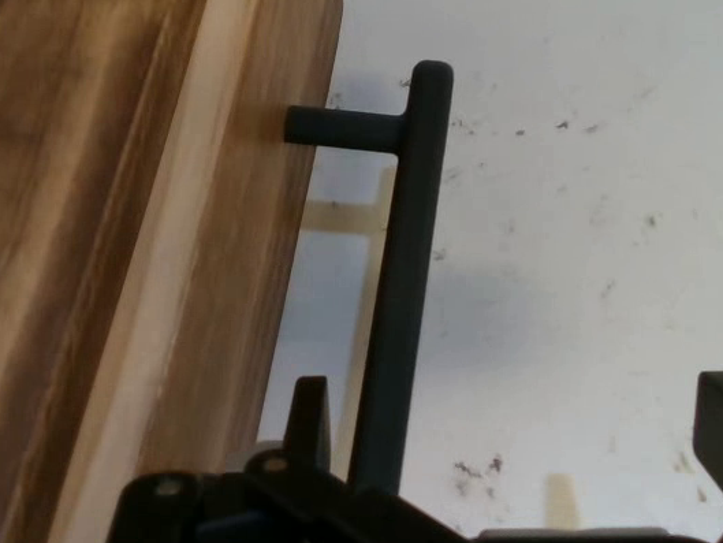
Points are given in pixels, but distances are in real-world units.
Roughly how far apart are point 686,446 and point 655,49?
0.174 m

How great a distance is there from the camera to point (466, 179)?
34.4 centimetres

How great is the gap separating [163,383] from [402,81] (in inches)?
8.52

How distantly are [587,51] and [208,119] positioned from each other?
0.690 ft

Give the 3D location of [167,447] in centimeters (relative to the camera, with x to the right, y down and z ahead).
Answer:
(-4.7, 4.3, 20.4)

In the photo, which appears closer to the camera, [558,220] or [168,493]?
[168,493]

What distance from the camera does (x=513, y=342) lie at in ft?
1.025

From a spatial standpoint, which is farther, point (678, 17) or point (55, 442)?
point (678, 17)

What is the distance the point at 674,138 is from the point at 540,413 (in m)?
0.131

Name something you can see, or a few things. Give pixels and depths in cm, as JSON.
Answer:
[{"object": "table", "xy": [602, 133], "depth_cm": 34.7}, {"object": "black bar handle", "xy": [397, 297], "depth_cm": 25.0}]

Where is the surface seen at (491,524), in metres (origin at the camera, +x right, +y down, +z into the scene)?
(0.044, 0.086, 0.286)

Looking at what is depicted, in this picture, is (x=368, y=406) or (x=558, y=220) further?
(x=558, y=220)

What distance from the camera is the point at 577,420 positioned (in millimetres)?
297

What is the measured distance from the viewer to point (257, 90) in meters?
0.247

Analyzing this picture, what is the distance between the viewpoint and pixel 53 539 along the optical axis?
175mm

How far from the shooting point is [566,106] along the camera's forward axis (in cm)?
35.5

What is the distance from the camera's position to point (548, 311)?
316 millimetres

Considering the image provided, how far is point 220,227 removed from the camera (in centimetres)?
22.5
